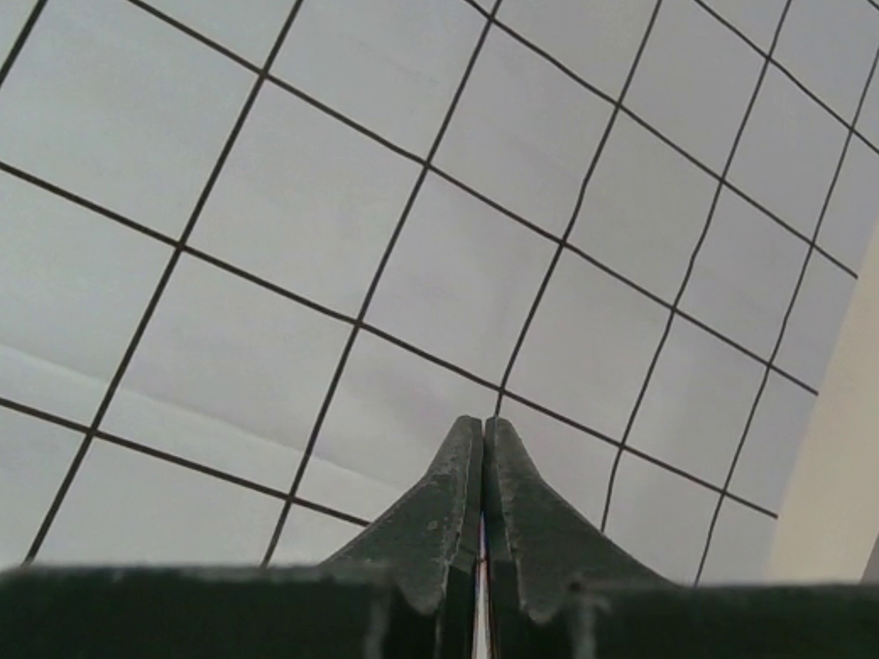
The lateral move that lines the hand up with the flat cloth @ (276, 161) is 9.1 cm to the left.
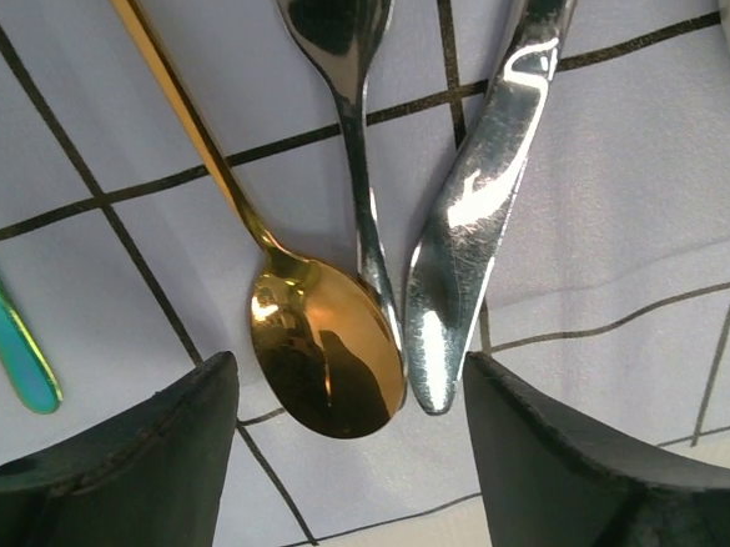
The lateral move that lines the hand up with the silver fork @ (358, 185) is 0.2 cm to the right.
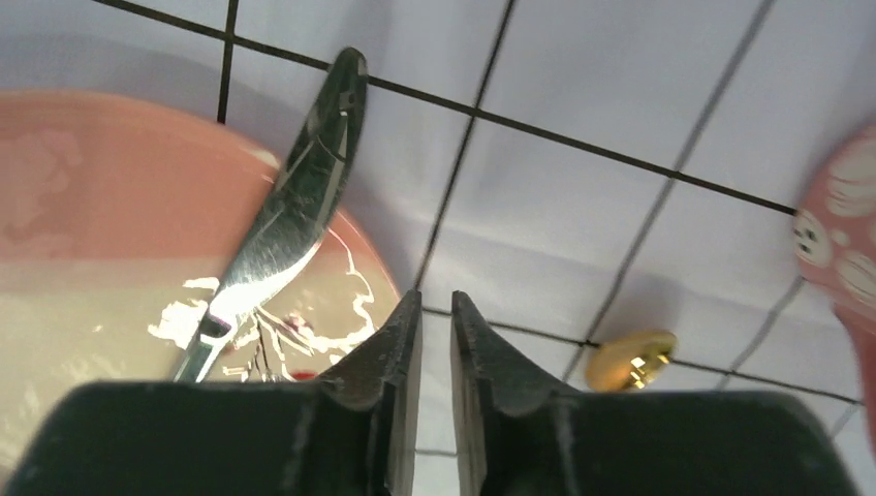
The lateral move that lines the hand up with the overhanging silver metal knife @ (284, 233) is 5.1 cm to the left.
